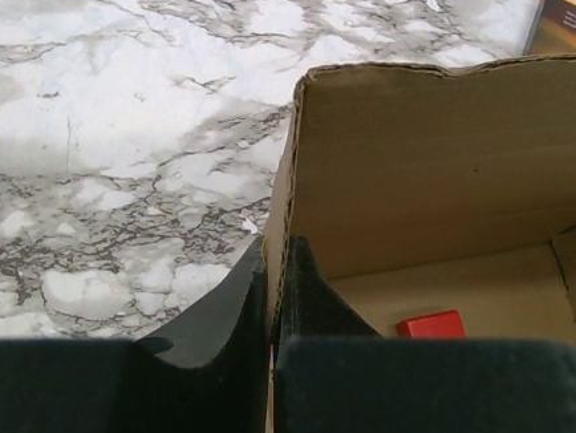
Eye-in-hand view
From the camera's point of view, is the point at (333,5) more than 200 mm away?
yes
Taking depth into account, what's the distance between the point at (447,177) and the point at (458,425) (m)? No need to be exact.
0.13
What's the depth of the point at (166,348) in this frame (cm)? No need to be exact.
7
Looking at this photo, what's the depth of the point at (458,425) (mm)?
31
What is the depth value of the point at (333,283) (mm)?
260
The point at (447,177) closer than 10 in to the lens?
yes
